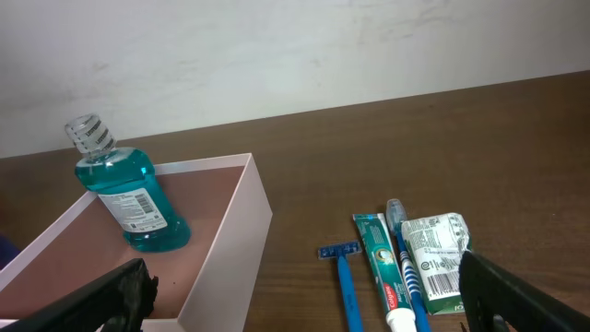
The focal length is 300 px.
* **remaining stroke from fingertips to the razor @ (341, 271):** 134 millimeters
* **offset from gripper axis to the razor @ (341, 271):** right 43 millimeters, then down 128 millimeters
